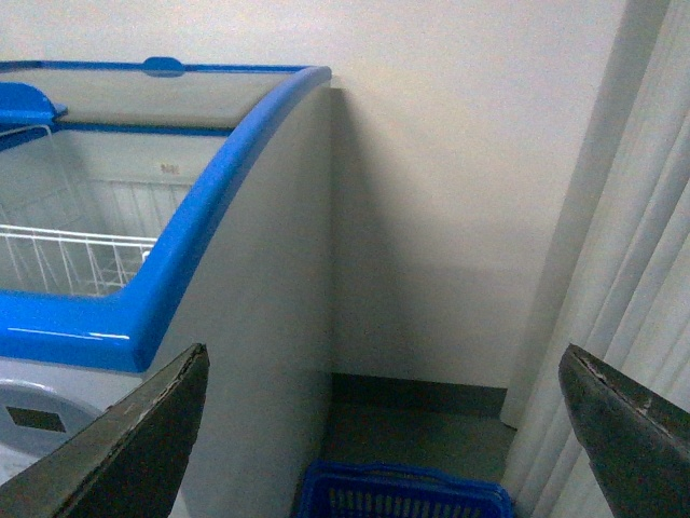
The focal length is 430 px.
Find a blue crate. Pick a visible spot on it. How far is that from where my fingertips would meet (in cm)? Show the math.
Where the fingertips would meet: pixel (379, 360), depth ≈ 10.0 cm
Blue crate: pixel (339, 490), depth ≈ 74.3 cm
Ahead = object depth - fingertip depth = 74.3 - 10.0 = 64.3 cm
Right of the fingertips ≈ -1.9 cm
Down from the fingertips ≈ 37.1 cm
Straight-line distance = √(ahead² + right² + down²) = √(64.3² + (-1.9)² + 37.1²) = 74.3 cm
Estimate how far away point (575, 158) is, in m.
0.70
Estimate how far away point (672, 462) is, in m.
0.07
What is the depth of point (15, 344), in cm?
23.2
